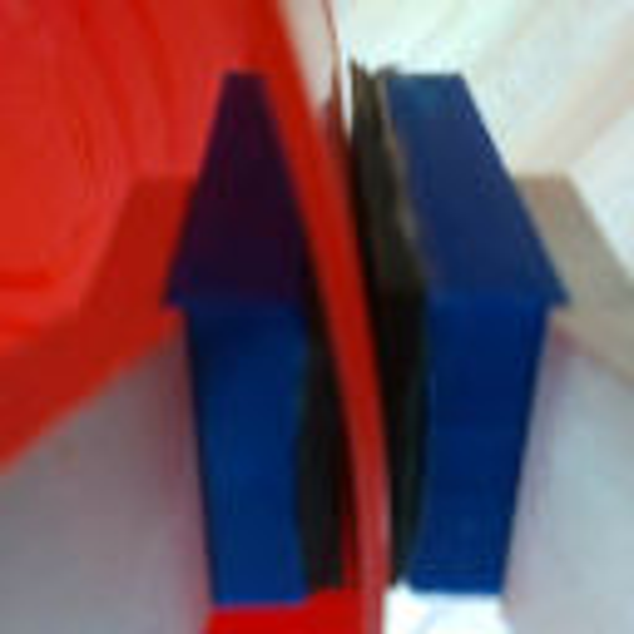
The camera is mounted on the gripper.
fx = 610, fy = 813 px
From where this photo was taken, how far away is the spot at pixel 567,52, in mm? 336 mm.
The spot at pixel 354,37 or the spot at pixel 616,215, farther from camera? The spot at pixel 616,215.
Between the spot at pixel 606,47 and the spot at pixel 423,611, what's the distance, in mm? 343 mm.
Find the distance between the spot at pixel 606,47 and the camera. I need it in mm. 337 mm.
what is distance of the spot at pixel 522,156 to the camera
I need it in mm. 358 mm.
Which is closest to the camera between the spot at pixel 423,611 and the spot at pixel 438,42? The spot at pixel 438,42.
